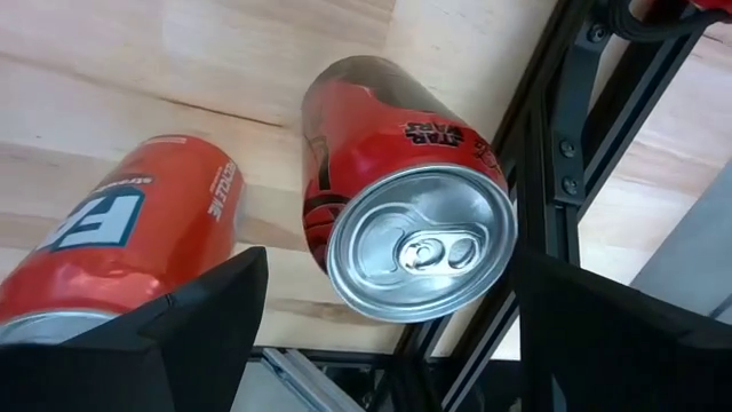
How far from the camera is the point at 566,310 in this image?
3.27 inches

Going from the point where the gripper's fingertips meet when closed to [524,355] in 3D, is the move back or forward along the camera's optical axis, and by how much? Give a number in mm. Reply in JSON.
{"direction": "forward", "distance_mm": 58}

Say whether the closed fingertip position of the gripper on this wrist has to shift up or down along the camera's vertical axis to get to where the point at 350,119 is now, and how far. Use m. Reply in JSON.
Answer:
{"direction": "up", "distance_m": 0.044}

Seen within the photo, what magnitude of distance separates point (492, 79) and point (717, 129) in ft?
0.510

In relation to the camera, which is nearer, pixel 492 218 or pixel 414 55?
pixel 492 218

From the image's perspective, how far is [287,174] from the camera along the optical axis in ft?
0.718

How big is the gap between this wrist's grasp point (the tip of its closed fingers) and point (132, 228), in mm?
87

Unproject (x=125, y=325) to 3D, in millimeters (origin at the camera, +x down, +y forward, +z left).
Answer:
(20, 62, 40)

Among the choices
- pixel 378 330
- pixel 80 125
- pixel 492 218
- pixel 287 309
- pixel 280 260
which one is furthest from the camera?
pixel 378 330

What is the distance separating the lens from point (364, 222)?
0.096 metres

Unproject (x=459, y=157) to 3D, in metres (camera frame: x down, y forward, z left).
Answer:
(-0.012, 0.095, -0.024)

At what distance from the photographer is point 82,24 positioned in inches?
6.56

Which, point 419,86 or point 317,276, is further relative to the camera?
point 317,276

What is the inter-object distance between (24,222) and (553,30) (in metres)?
0.310

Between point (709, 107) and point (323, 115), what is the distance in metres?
0.240

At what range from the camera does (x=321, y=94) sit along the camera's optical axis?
0.155 m

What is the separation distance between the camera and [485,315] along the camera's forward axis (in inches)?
11.32

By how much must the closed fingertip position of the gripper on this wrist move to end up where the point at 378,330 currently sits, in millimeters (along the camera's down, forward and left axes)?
(84, 190, -1)

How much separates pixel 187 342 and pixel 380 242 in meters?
0.051

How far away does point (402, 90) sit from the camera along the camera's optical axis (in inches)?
4.98

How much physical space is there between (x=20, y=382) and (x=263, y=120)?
6.91 inches

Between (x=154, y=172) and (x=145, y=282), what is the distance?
0.195ft

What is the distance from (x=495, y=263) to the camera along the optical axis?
11.1cm

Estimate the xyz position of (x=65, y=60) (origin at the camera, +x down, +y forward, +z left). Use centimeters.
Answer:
(-6.7, 17.3, 14.0)

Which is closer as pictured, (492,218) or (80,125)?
(492,218)

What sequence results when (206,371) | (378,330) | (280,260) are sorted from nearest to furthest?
(206,371)
(280,260)
(378,330)

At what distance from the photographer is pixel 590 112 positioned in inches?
8.58
